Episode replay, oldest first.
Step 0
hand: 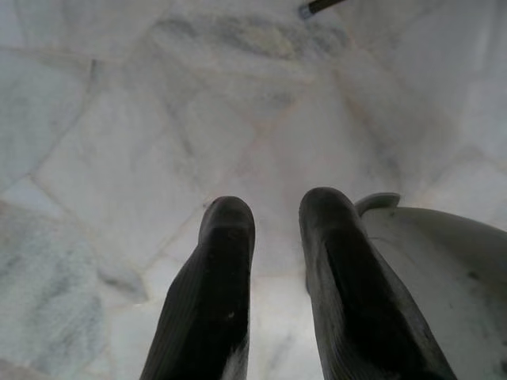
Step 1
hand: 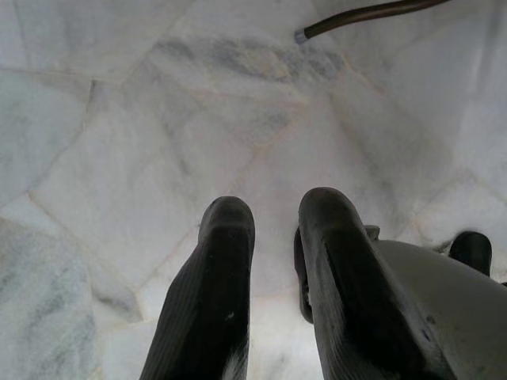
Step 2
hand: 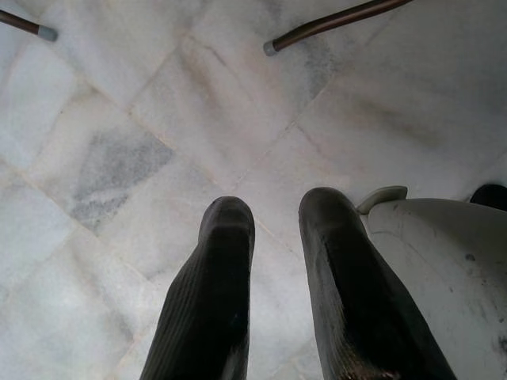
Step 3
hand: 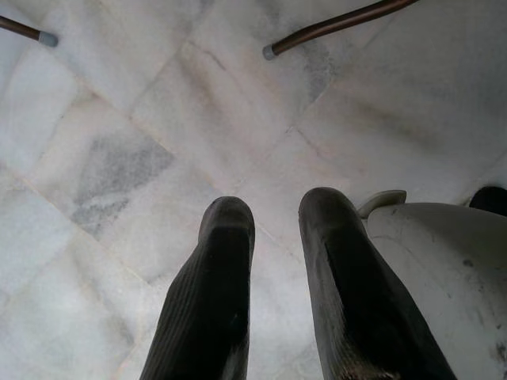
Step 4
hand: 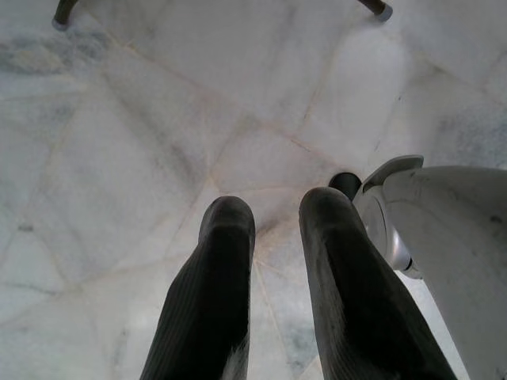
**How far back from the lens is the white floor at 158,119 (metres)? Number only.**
0.632

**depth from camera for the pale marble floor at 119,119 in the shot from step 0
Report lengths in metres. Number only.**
0.683

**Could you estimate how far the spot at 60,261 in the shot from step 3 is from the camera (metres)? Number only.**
0.721

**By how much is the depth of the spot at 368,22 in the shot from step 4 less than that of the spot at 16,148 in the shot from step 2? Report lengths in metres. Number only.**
0.112

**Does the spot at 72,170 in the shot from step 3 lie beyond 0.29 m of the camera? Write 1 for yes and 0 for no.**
1

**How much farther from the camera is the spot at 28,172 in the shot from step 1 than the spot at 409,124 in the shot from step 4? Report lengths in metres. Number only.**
0.102

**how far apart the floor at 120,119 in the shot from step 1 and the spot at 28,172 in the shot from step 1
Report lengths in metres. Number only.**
0.238

